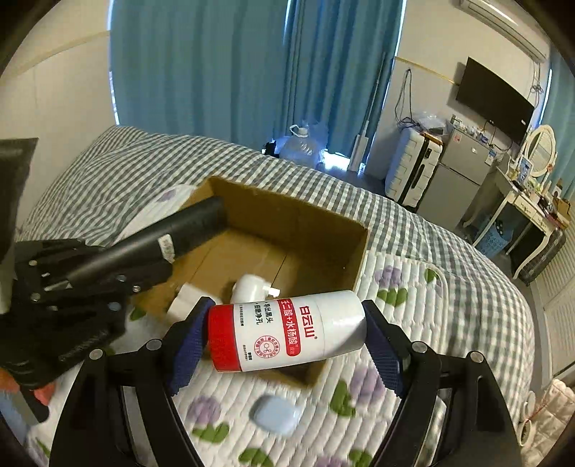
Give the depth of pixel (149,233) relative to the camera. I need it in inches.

Depth: 5.7 inches.

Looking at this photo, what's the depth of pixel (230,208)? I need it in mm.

319 millimeters.

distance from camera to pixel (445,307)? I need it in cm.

Depth: 23.3 centimeters.

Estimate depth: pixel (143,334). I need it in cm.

25.3 centimeters.

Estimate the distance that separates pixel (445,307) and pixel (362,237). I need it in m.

0.157 meters

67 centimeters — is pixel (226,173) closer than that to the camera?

Yep.

